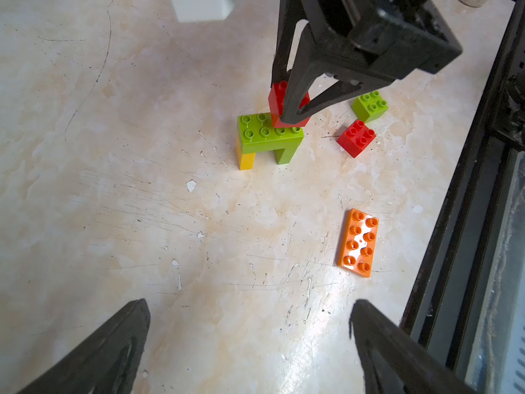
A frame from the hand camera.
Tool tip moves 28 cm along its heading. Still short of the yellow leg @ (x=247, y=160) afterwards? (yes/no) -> no
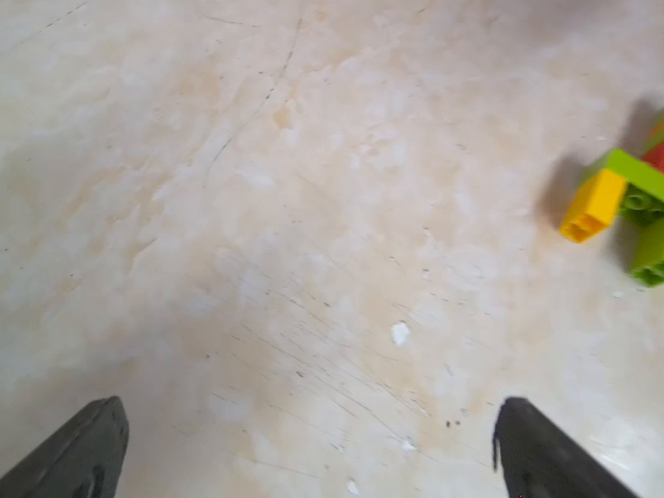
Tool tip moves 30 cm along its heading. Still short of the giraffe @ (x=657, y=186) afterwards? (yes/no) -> no
